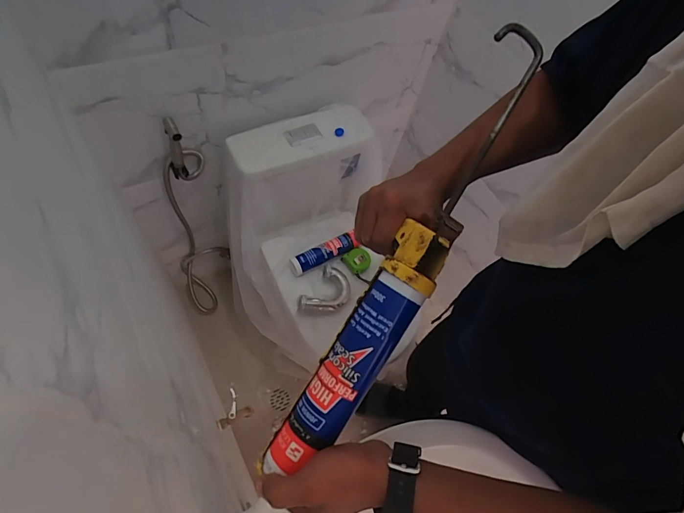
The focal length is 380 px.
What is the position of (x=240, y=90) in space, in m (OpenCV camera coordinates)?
(-0.210, -0.346, 0.783)

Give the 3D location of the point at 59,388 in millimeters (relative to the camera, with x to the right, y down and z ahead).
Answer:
(-147, 69, 195)

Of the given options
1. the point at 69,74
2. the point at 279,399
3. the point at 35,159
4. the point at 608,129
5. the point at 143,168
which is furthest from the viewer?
the point at 279,399

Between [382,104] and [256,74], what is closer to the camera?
[256,74]

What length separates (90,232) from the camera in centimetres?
90.9

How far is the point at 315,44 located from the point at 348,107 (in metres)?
0.187

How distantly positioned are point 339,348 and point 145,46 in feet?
1.987

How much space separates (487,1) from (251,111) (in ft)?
1.884

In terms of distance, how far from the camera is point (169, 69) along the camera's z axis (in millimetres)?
667

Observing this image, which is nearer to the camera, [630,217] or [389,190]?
[630,217]

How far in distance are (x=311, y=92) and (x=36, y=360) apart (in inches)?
32.01

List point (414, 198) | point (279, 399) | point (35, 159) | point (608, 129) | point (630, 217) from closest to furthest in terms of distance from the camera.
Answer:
point (630, 217) < point (608, 129) < point (414, 198) < point (35, 159) < point (279, 399)

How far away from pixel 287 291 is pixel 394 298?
1.999 ft

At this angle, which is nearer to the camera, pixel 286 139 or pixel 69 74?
pixel 69 74

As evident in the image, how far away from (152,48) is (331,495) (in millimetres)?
698

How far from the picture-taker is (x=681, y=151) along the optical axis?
0.660ft

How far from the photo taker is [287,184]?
2.887 feet

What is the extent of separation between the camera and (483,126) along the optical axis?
1.414 ft

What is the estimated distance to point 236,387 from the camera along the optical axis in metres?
1.170

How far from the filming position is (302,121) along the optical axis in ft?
2.847

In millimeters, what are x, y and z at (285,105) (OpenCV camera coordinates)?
(-130, -348, 869)

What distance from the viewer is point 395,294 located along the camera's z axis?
0.326m

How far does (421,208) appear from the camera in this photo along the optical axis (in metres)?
0.387
